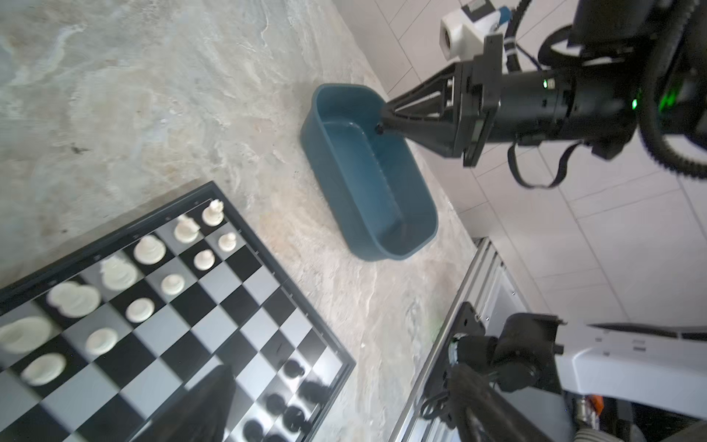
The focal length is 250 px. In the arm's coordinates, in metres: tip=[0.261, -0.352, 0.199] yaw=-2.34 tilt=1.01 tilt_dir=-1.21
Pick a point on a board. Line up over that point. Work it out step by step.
Board: pixel (241, 319)
Spot straight below the gripper: (227, 363)
Error right in the picture ≈ 0.002 m
Error up in the picture ≈ 0.035 m
Picture right, in the arm's axes = (cos(yaw), sin(yaw)) = (cos(-2.34), sin(-2.34)) = (-0.696, -0.718)
Picture up, in the arm's axes = (-sin(yaw), cos(yaw)) = (0.718, -0.696)
Move = error right · picture right + error up · picture up = 0.002 · (-0.696, -0.718) + 0.035 · (0.718, -0.696) = (0.024, -0.026) m
Goal = tip + move = (0.261, -0.352) + (0.024, -0.026) = (0.285, -0.378) m
Length of the move = √(0.024² + (-0.026)²) = 0.035 m
Lined up to begin with (within 0.02 m)? 0.035 ≥ 0.02, so no
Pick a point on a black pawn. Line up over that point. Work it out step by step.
Black pawn: pixel (293, 369)
Spot straight below the gripper: (227, 363)
Error right in the picture ≈ 0.059 m
Error up in the picture ≈ -0.007 m
Picture right, in the arm's axes = (cos(yaw), sin(yaw)) = (cos(-2.34), sin(-2.34)) = (-0.696, -0.718)
Picture up, in the arm's axes = (-sin(yaw), cos(yaw)) = (0.718, -0.696)
Move = error right · picture right + error up · picture up = 0.059 · (-0.696, -0.718) + (-0.007) · (0.718, -0.696) = (-0.046, -0.037) m
Goal = tip + move = (0.261, -0.352) + (-0.046, -0.037) = (0.215, -0.389) m
Length of the move = √((-0.046)² + (-0.037)²) = 0.059 m
Lined up to begin with (within 0.02 m)? 0.059 ≥ 0.02, so no
